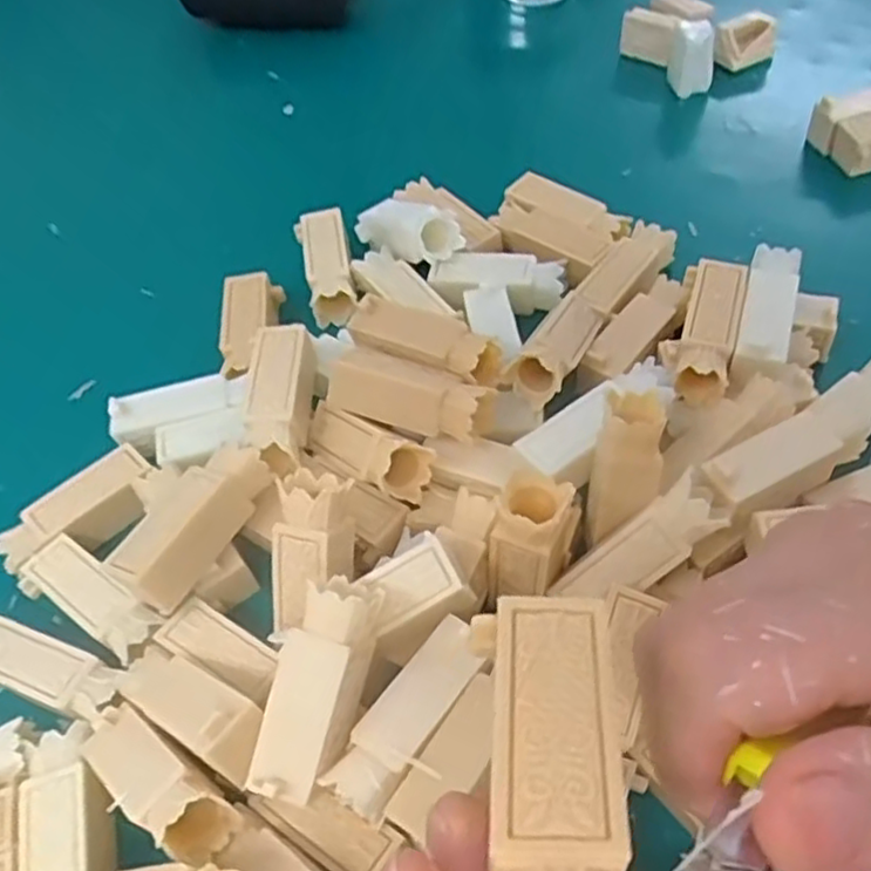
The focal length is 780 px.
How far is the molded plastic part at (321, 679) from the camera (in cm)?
22.2
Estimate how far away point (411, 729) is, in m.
0.224
